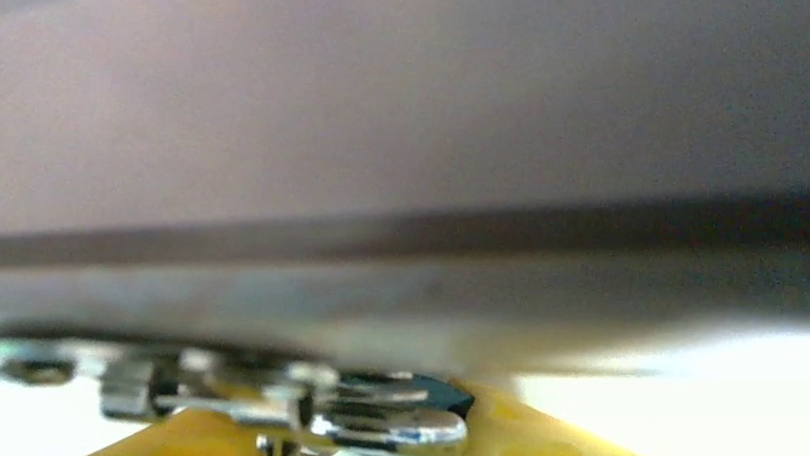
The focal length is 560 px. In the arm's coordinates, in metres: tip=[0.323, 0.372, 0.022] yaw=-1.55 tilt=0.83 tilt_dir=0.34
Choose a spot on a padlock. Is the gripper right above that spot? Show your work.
Padlock: at (397, 415)
Going straight down, the gripper lands at: (366, 418)
Gap right in the image ≈ 0.012 m
Gap up in the image ≈ 0.002 m
Image right, in the arm's axes = (cos(yaw), sin(yaw)) = (cos(-1.55), sin(-1.55)) = (0.021, -1.000)
Image up, in the arm's axes = (-sin(yaw), cos(yaw)) = (1.000, 0.021)
Move = gap right * image right + gap up * image up = 0.012 * (0.021, -1.000) + 0.002 * (1.000, 0.021) = (0.002, -0.012) m
Target = tip + move = (0.323, 0.372) + (0.002, -0.012) = (0.325, 0.360) m
Length of the move = sqrt(0.002^2 + (-0.012)^2) = 0.012 m
Lined up (within 0.02 m)? 0.012 < 0.02, so yes
